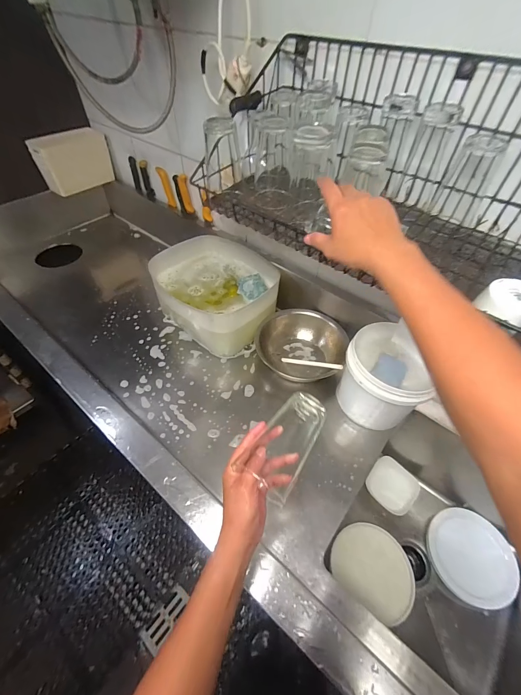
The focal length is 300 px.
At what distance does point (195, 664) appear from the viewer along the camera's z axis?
333mm

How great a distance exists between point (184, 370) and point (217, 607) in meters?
0.623

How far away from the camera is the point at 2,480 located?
151.5 cm

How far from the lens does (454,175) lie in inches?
22.66

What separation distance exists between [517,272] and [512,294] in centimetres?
17.3

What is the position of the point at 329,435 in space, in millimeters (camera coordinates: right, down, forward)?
(197, 252, 857)

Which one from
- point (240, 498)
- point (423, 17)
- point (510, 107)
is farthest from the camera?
point (423, 17)

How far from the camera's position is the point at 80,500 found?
1.479 metres

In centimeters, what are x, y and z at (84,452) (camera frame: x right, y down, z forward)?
(-95.3, 56.9, 160.8)

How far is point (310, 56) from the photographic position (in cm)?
62.4

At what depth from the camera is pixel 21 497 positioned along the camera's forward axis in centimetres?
151.0

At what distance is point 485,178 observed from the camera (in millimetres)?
539

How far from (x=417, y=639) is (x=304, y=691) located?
0.567 metres

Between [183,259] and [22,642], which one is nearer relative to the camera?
[183,259]

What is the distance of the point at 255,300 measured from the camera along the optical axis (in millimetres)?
849

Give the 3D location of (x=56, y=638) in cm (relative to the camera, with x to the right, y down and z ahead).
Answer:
(-80.0, 114.0, 116.8)

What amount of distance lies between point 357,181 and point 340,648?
849mm

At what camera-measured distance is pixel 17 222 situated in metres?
1.251

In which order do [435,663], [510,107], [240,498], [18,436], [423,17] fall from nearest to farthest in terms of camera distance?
[240,498]
[510,107]
[423,17]
[435,663]
[18,436]

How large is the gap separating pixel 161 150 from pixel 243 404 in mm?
962

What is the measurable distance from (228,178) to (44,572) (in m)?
1.747

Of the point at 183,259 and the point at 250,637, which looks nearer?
the point at 183,259

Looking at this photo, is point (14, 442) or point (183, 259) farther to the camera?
point (14, 442)
